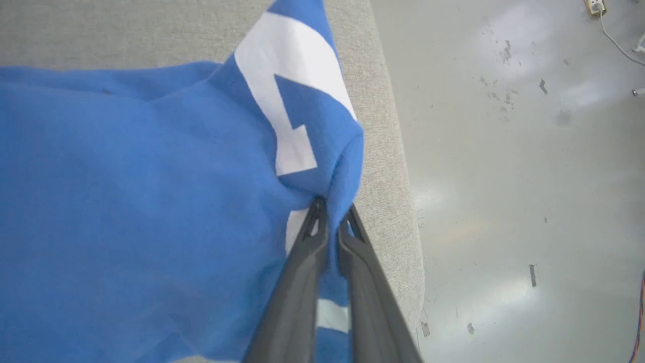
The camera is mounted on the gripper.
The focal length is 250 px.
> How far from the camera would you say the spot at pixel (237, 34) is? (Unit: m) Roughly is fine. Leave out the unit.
0.18
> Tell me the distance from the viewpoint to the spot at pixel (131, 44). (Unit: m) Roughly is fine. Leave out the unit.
0.15
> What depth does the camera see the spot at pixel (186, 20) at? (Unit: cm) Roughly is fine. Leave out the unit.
17
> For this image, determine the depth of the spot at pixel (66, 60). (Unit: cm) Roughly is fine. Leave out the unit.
14
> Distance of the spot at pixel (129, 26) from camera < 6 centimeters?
nope
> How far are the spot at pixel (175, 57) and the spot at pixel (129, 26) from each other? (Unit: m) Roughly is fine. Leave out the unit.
0.03
